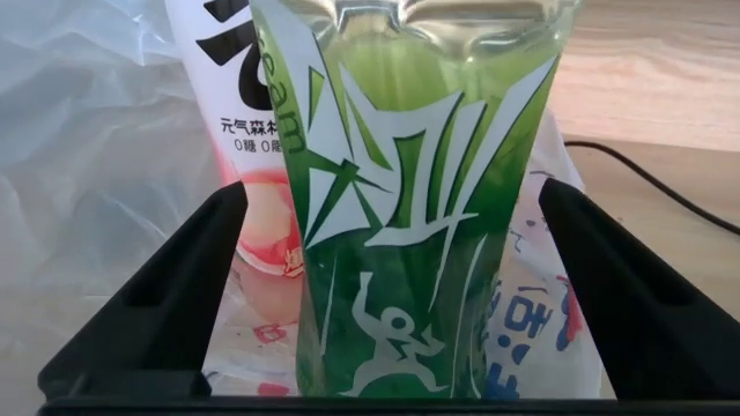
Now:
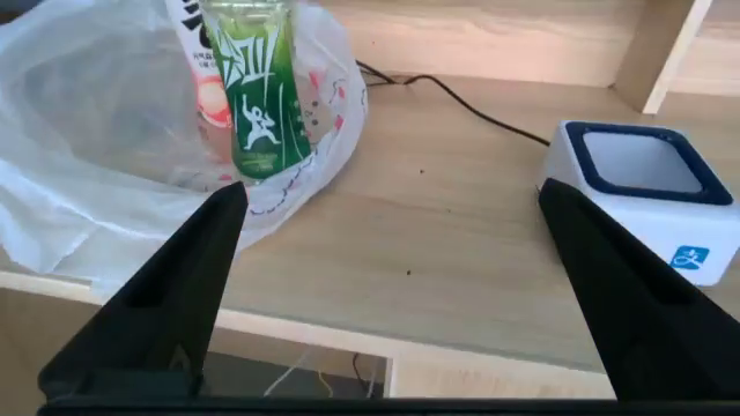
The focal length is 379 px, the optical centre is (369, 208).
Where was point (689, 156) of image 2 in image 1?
out of view
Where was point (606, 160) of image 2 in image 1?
out of view
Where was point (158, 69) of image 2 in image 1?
[162, 137]
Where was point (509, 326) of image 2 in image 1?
out of view
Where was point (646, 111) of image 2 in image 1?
out of view
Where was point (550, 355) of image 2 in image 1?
out of view
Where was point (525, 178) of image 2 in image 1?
out of view
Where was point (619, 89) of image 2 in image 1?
out of view
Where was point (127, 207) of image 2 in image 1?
out of view
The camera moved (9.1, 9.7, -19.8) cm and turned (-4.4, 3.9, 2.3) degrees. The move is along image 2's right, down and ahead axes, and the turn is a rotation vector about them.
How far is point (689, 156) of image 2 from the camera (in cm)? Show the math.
Match in image 1: out of view, so can't triangulate
Depth by eye ≈ 27.5 cm
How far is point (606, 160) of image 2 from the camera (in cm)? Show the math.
Match in image 1: out of view, so can't triangulate
Depth by eye ≈ 27.8 cm
